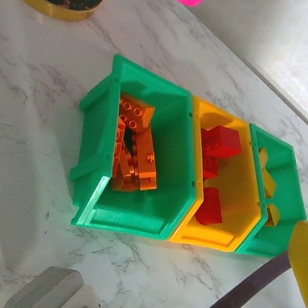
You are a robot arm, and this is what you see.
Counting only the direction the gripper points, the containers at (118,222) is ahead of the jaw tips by 17.0 cm.
